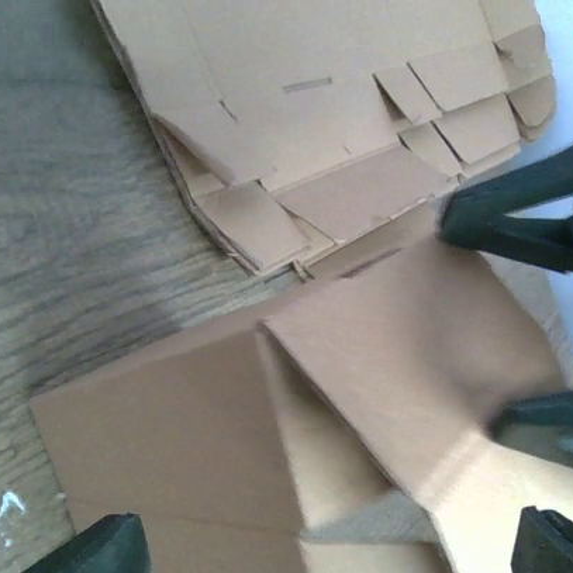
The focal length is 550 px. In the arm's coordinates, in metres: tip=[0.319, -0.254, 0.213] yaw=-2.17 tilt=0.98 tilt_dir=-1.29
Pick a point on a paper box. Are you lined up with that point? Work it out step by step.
Paper box: at (299, 451)
Where the gripper would land if lowered straight down: (10, 512)
Error right in the image ≈ 0.011 m
Error up in the image ≈ 0.017 m
Image right, in the arm's axes = (cos(yaw), sin(yaw)) = (cos(-2.17), sin(-2.17)) = (-0.564, -0.826)
Image up, in the arm's axes = (-sin(yaw), cos(yaw)) = (0.826, -0.564)
Move = error right * image right + error up * image up = 0.011 * (-0.564, -0.826) + 0.017 * (0.826, -0.564) = (0.008, -0.019) m
Goal = tip + move = (0.319, -0.254) + (0.008, -0.019) = (0.327, -0.273) m
Distance to move = sqrt(0.008^2 + (-0.019)^2) = 0.021 m
Lined up (within 0.02 m)? 0.021 >= 0.02, so no
